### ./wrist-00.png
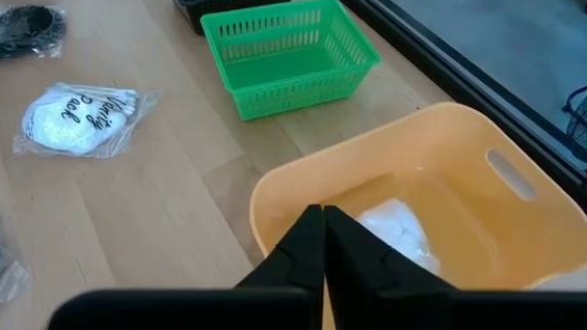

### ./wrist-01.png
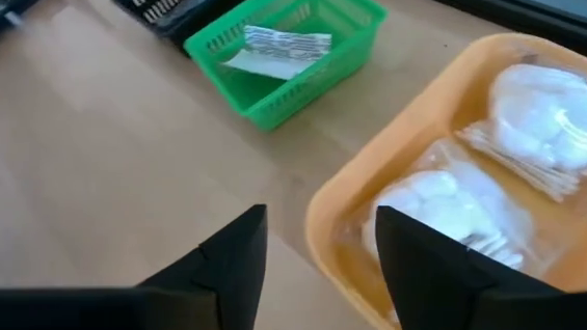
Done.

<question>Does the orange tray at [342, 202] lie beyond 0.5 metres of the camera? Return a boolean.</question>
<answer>false</answer>
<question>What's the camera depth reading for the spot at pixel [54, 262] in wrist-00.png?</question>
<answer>0.253 metres</answer>
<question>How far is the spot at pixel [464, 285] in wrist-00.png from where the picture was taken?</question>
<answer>0.267 metres</answer>
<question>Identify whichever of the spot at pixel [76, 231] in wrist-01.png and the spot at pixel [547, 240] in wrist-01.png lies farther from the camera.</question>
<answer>the spot at pixel [76, 231] in wrist-01.png</answer>
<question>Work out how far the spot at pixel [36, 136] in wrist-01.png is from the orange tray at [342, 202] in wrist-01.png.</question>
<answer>0.363 metres</answer>
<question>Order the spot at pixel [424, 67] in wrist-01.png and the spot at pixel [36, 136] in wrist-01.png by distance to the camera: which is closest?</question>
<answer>the spot at pixel [424, 67] in wrist-01.png</answer>
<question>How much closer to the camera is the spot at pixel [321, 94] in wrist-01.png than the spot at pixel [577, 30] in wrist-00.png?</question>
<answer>1.713 metres</answer>
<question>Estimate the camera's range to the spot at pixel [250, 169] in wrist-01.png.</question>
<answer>0.308 metres</answer>
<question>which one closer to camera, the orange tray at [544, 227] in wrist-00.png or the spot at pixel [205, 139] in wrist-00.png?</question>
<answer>the orange tray at [544, 227] in wrist-00.png</answer>
